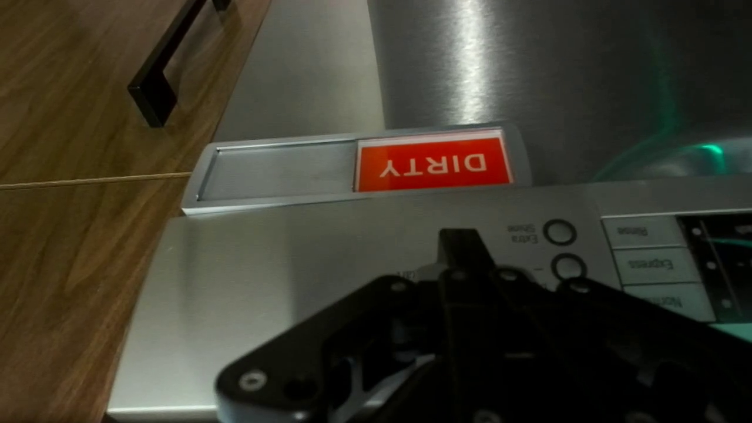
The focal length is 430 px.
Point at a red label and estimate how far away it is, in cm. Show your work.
Position in the image: (463, 162)
Endpoints: (358, 167), (506, 160)
Size in the image = √((506 − 358)² + (167 − 160)²) = 148 px
Physical size ≈ 7.7 cm
Depth = focal length × physical size ÷ size in the image = 430 × 7.7 ÷ 148 = 22.4 cm
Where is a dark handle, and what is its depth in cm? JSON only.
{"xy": [150, 90], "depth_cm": 30.8}
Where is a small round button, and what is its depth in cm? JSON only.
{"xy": [560, 232], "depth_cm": 18.2}
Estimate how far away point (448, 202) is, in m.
0.200
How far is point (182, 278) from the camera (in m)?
0.194
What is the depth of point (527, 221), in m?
0.187
